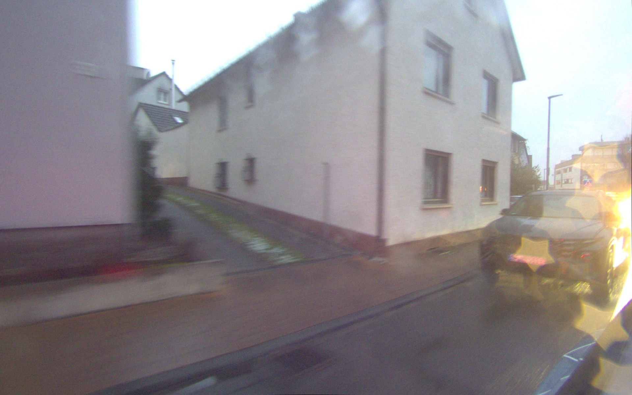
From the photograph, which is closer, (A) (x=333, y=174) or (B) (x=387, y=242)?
(B) (x=387, y=242)

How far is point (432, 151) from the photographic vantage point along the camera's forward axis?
822cm

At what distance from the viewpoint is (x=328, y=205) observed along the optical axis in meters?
8.40

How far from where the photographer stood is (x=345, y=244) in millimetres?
7501

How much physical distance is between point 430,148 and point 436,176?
0.88 metres

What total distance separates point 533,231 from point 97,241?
247 inches

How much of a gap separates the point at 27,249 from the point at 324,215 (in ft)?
20.3

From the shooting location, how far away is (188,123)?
1708 centimetres

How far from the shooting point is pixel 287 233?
8140mm

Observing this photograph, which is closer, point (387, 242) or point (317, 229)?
point (387, 242)

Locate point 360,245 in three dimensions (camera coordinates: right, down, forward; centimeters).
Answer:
(112, 114, 752)

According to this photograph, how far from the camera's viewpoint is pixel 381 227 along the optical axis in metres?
6.97

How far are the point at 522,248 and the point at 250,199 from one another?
872 cm

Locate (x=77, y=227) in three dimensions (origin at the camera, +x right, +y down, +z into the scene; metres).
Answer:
(-2.96, 0.41, 4.13)

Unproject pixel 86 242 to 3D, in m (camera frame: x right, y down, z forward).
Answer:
(-2.54, 0.53, 3.68)

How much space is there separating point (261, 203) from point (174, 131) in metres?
10.4

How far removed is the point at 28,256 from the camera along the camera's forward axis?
3.30 m

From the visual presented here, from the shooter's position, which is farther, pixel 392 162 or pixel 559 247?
pixel 392 162

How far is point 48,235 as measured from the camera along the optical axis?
3.90 m

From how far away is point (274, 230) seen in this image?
845cm

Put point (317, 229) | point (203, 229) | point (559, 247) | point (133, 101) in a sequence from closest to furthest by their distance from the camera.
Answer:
point (133, 101) → point (559, 247) → point (203, 229) → point (317, 229)

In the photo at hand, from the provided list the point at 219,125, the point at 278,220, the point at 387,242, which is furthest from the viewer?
the point at 219,125

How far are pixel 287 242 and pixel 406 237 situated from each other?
2.68 meters
